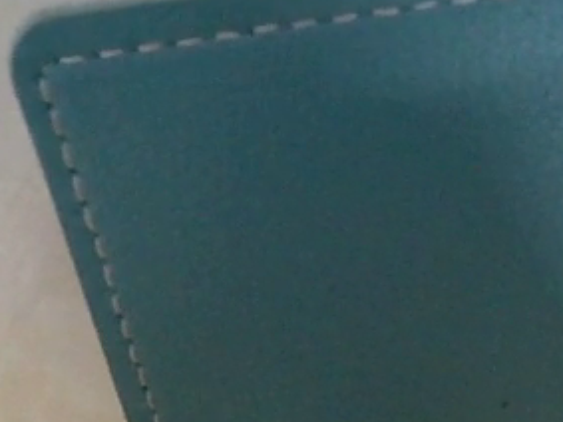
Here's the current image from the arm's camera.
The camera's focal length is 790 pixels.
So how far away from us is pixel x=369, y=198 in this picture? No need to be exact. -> ~7 cm
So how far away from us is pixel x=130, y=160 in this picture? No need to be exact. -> ~7 cm
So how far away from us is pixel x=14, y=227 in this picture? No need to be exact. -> ~8 cm
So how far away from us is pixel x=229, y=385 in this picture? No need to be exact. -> ~8 cm
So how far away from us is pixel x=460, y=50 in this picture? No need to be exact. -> ~7 cm
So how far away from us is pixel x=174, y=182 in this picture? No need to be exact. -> ~7 cm
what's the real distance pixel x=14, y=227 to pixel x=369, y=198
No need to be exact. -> ~4 cm
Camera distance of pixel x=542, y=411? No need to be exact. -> ~8 cm
